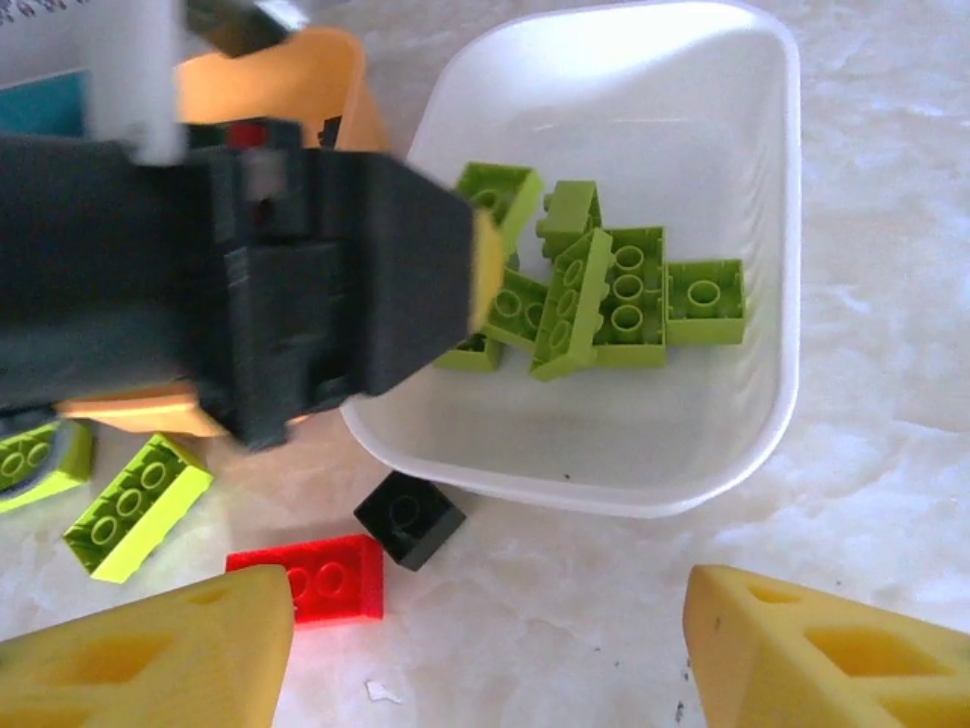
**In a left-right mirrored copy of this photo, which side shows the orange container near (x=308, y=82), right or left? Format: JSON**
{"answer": "right"}

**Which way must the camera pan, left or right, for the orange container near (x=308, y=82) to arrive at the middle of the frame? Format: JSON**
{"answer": "left"}

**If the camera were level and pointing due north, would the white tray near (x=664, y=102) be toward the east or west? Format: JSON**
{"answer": "east"}

